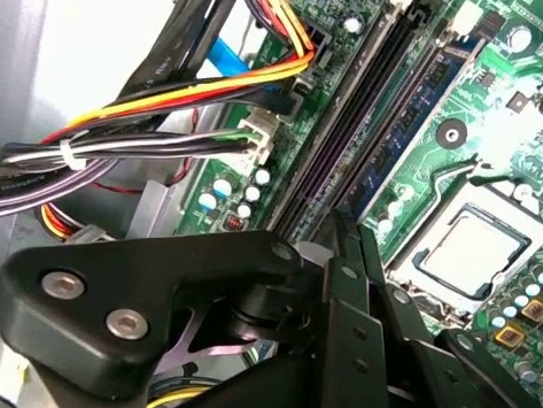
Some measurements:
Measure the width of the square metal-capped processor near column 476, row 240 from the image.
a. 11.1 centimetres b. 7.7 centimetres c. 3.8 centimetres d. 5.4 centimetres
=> d
